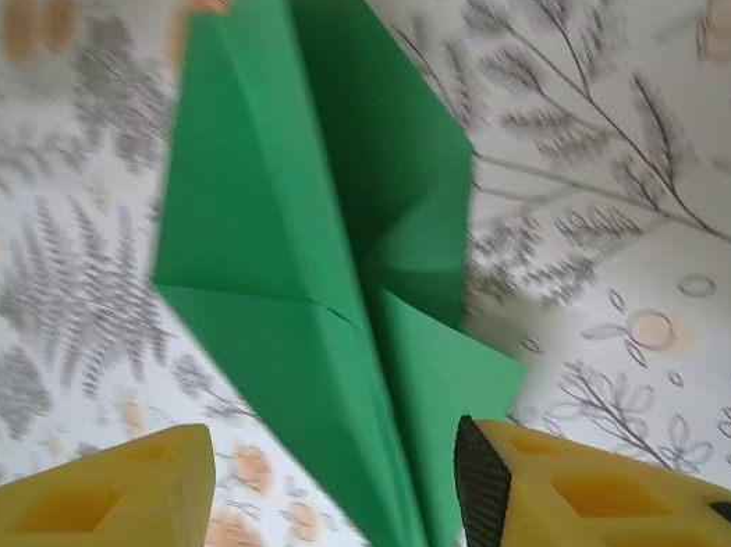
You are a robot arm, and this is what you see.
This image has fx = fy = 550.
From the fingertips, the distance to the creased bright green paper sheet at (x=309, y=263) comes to 8.1 centimetres.
